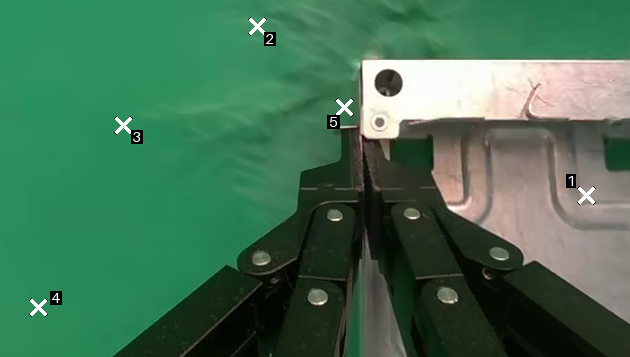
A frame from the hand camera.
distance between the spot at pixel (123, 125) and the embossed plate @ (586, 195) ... 15.4 cm
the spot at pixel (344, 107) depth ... 17.6 cm
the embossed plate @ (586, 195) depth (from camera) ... 15.8 cm
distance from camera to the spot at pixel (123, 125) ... 17.7 cm
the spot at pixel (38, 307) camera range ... 17.7 cm
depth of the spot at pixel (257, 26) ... 17.8 cm
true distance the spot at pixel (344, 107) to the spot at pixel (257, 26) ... 4.2 cm
